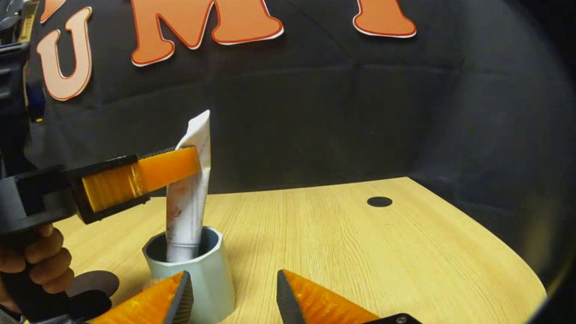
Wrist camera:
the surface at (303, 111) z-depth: 49.3 centimeters.
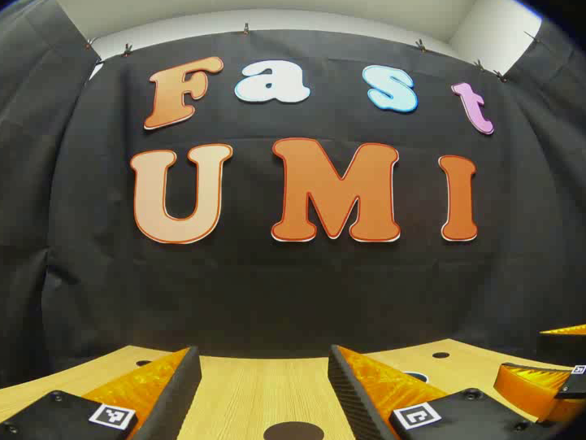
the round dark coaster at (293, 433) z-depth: 26.3 centimeters.
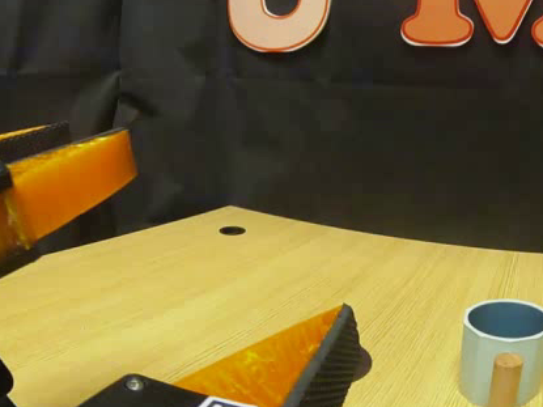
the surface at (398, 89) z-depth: 61.4 centimeters.
